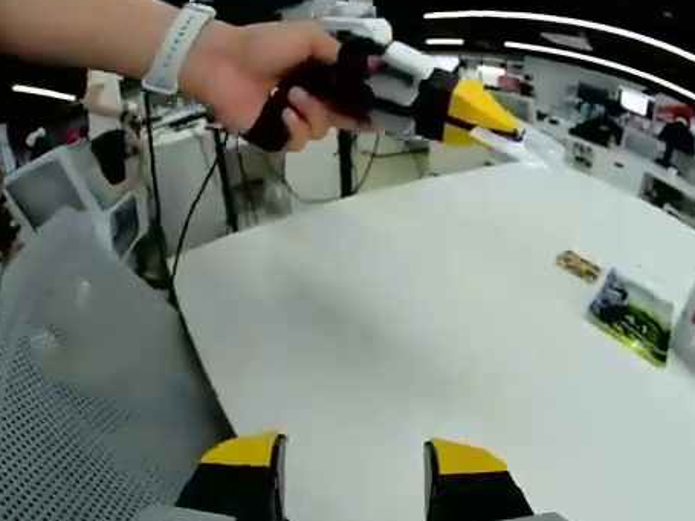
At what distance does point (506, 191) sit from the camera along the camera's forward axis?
0.593 meters

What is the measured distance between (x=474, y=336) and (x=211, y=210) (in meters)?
1.666

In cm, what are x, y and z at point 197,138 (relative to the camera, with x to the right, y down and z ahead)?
(-76.0, -63.8, 144.2)

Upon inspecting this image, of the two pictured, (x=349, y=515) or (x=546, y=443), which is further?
(x=546, y=443)

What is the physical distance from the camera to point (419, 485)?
0.507 ft

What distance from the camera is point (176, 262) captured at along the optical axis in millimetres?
385

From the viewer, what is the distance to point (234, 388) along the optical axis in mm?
220

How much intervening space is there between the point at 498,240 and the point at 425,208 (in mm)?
133

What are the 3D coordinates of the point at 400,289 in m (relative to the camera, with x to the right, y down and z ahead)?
(0.054, 0.029, 0.321)

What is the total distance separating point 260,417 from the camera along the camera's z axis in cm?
19.8

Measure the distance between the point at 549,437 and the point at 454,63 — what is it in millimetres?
5279

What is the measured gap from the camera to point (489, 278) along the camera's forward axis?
335 millimetres

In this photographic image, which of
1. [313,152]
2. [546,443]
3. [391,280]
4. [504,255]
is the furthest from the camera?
[313,152]

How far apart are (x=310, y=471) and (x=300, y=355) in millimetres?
100

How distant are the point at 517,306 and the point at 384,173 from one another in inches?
113.35

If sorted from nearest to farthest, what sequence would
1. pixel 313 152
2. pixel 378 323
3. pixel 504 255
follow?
1. pixel 378 323
2. pixel 504 255
3. pixel 313 152

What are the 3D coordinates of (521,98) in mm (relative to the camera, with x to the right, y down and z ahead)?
(956, -934, 1456)

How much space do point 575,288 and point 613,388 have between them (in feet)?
0.500

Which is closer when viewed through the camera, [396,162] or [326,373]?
[326,373]

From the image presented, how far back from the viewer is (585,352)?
23.2cm

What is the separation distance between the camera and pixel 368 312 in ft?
0.963

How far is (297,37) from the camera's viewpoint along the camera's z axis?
0.588ft

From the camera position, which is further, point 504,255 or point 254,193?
point 254,193
